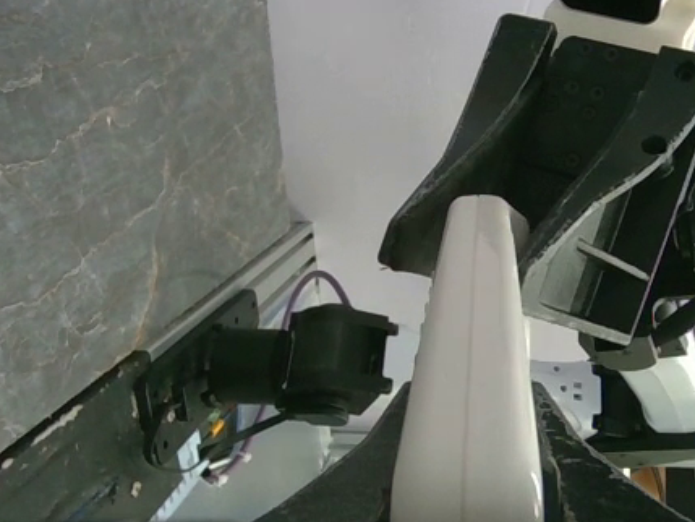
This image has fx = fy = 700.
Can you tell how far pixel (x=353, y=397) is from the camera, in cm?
53.4 cm.
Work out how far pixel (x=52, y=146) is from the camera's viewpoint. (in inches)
17.0 in.
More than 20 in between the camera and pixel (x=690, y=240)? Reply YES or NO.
NO.
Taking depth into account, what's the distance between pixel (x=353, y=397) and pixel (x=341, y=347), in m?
0.040 m.
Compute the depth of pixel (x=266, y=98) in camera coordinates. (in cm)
74.5 cm.
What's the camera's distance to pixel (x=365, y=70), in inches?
31.5 in.
